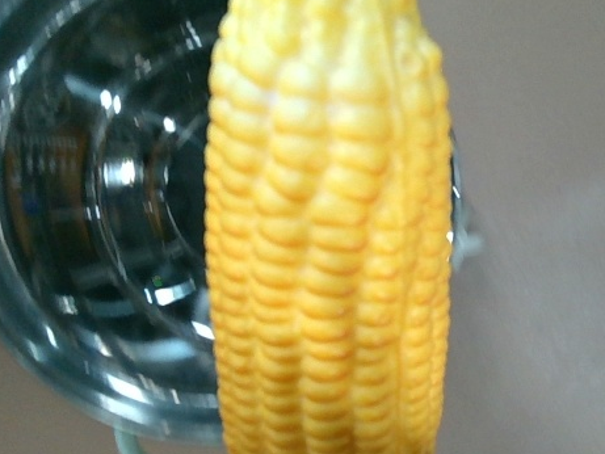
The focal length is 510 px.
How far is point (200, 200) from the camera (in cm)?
34.5
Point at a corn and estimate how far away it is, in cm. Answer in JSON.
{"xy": [328, 148], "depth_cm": 7.8}
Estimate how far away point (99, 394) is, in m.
0.276
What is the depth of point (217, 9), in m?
0.297
